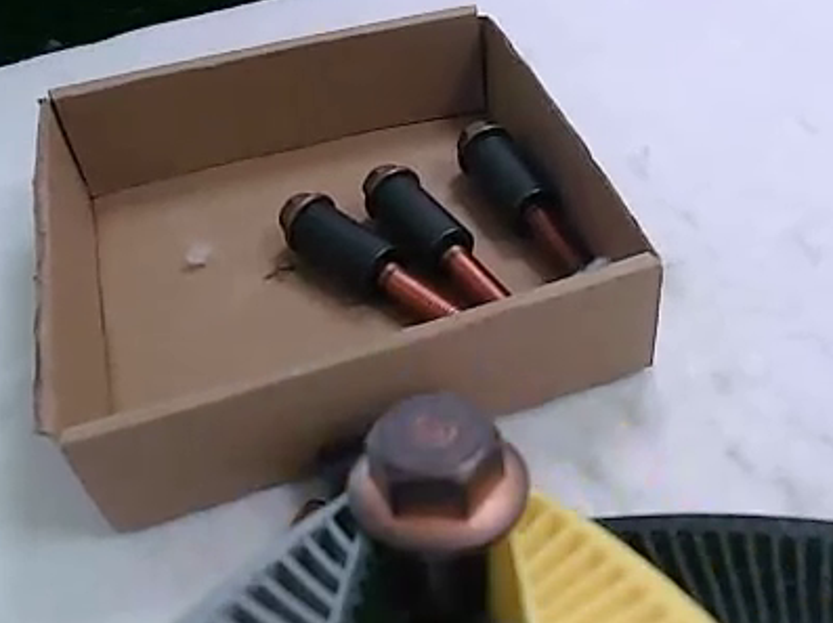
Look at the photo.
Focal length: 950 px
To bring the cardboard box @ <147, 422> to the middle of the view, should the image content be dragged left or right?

Right

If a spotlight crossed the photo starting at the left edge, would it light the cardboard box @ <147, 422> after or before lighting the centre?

Before

